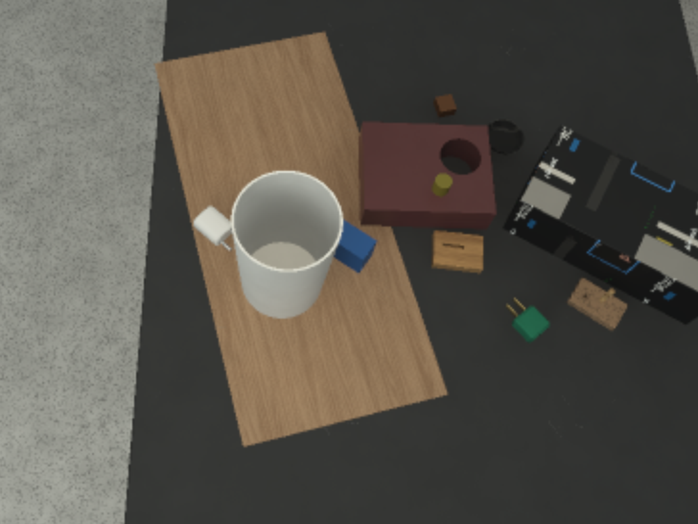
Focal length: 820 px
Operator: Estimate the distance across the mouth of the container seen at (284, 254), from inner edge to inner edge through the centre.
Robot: approx. 10.9 cm
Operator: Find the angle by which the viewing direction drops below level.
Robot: approx. 67°
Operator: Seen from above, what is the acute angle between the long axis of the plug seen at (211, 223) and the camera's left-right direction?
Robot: approx. 40°
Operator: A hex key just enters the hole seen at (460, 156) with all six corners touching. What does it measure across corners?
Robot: approx. 5.1 cm
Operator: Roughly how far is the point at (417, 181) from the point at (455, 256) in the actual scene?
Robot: approx. 10.2 cm
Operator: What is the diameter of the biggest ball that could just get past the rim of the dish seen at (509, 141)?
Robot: approx. 4.8 cm
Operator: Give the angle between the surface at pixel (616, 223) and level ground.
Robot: approx. 0°
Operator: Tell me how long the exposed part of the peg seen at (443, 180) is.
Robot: approx. 2.1 cm
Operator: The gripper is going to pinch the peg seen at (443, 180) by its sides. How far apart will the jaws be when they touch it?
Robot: approx. 2.0 cm
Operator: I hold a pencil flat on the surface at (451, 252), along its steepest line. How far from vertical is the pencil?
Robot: approx. 86°
